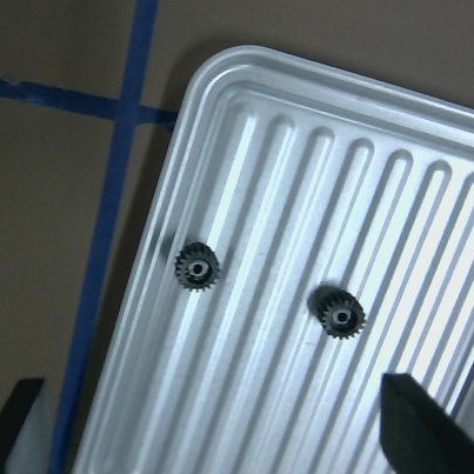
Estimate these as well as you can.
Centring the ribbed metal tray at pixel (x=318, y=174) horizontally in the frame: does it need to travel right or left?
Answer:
Left.
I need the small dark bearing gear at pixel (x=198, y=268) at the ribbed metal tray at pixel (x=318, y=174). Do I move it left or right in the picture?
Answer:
Right.
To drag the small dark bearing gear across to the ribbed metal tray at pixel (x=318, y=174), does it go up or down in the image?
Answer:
Up.
